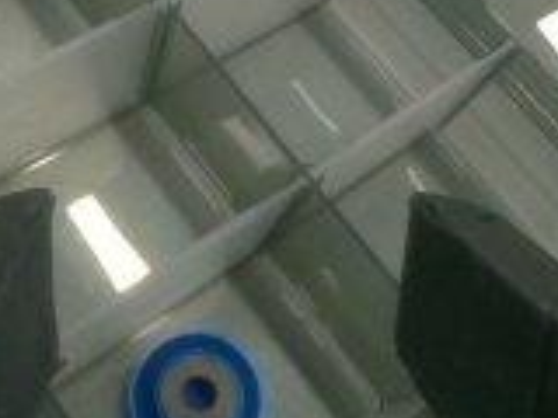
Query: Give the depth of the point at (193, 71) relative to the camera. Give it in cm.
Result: 16.3 centimetres.
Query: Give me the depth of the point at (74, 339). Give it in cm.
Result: 13.3 centimetres.
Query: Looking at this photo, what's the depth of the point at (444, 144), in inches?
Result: 8.3 inches.
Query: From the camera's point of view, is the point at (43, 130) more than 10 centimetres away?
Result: Yes.
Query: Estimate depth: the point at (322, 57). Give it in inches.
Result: 8.4 inches.
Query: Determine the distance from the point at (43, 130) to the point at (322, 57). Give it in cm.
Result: 8.3 centimetres.
